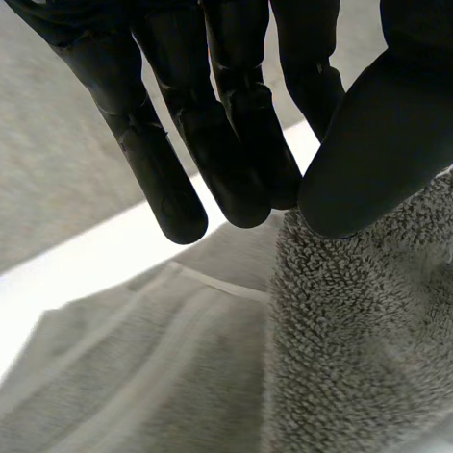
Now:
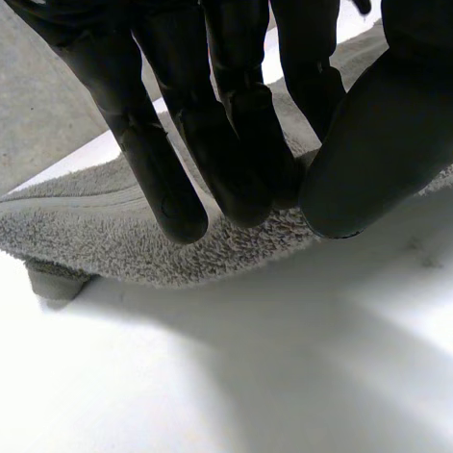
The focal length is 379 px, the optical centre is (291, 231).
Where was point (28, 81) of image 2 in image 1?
[62, 161]
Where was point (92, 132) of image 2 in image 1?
[112, 209]
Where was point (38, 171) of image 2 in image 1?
[54, 243]
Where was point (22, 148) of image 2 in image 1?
[44, 222]
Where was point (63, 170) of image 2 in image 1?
[80, 246]
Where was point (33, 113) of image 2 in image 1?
[60, 190]
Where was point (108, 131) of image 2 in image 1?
[128, 210]
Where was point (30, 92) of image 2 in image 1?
[61, 171]
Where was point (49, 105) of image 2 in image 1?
[77, 183]
